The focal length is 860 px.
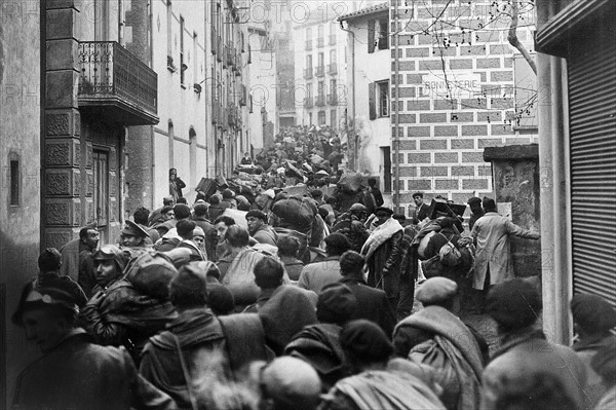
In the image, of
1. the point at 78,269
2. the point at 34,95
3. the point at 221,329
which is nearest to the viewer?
the point at 221,329

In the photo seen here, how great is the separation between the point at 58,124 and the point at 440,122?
10836 millimetres

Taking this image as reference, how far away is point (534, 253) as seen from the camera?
41.2ft

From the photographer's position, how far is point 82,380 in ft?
14.4

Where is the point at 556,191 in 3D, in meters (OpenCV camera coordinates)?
(2.90, -0.16, 9.97)

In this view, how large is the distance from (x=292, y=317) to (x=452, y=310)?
1054mm

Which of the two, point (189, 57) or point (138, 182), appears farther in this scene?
point (189, 57)

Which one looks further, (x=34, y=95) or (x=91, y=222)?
(x=91, y=222)

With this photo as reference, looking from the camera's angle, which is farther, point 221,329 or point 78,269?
point 78,269

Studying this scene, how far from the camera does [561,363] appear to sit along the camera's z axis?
15.0ft

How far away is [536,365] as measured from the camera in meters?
4.47

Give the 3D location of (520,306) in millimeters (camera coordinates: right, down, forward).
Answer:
(1136, 544, 4586)

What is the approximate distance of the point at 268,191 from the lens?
52.1 feet

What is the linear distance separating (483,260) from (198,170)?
16898 mm

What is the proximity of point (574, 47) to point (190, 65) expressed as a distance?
60.9 feet

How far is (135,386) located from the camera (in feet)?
14.6

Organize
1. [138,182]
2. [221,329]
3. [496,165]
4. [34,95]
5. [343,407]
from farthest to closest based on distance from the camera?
[138,182] → [496,165] → [34,95] → [221,329] → [343,407]

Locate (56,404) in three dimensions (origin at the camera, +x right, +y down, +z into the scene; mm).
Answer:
(-1304, 1035, 4449)

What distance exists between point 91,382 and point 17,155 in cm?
704

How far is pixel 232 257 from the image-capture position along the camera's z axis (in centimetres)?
772

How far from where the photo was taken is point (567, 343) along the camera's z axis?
9734 millimetres

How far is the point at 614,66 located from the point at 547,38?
1286 mm

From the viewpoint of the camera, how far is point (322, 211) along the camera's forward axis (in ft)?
42.1
